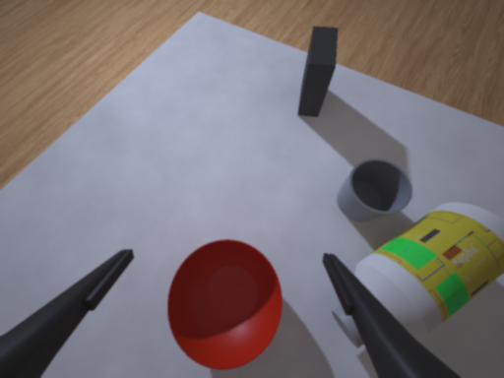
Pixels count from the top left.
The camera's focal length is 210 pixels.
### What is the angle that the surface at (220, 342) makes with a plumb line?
39 degrees

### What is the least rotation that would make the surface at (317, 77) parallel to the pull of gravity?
0 degrees

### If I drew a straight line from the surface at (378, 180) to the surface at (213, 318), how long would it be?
23.0 cm

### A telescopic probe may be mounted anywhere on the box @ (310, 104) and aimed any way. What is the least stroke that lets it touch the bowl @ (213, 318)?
19.3 cm

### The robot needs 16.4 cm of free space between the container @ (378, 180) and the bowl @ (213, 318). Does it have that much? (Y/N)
N

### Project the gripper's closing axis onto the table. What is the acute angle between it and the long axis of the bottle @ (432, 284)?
32 degrees

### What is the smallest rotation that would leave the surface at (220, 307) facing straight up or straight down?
0 degrees

